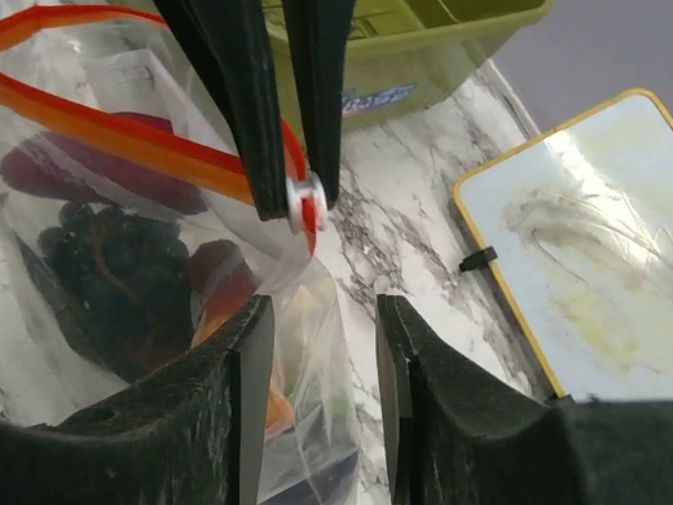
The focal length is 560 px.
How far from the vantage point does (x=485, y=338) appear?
0.517m

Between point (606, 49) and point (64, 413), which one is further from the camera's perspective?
point (606, 49)

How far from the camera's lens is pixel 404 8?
25.92 inches

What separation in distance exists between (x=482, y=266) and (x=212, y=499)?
471mm

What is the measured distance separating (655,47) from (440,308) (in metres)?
0.368

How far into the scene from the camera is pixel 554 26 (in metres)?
0.664

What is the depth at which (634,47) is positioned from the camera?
0.593 metres

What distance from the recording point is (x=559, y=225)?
20.22 inches

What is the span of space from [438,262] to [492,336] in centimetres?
8.5

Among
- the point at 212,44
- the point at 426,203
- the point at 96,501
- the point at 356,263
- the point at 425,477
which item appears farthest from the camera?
the point at 426,203

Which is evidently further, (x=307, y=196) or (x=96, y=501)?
(x=307, y=196)

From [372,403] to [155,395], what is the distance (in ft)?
1.230

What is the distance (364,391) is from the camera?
44.3 cm

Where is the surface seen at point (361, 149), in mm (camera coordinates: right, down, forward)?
(26, -104, 563)

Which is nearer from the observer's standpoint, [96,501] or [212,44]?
[96,501]

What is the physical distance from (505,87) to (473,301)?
34.2 centimetres

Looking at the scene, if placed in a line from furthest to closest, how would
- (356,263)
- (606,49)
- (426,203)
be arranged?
(606,49)
(426,203)
(356,263)

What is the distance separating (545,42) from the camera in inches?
26.69

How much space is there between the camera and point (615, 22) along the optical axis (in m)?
0.603

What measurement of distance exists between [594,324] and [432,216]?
179mm

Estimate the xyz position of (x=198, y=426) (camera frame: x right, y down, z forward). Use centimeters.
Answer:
(-1.9, 2.4, 7.8)

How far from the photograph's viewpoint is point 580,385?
1.588ft

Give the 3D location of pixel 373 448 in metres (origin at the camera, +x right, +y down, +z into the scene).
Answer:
(0.028, 0.147, 0.425)
